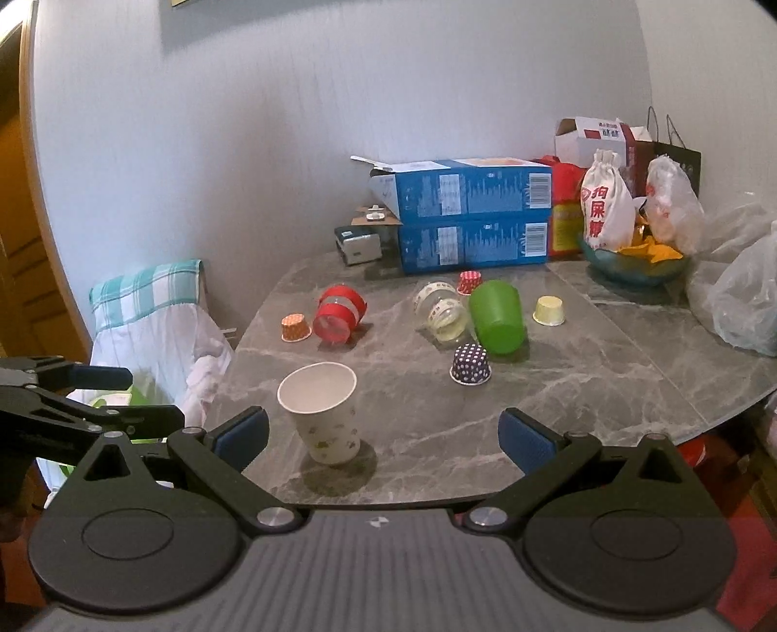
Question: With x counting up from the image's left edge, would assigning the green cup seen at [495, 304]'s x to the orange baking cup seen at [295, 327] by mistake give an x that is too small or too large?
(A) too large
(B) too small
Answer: A

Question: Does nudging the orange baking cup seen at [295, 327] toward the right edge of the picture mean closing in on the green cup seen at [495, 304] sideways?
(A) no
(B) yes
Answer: B

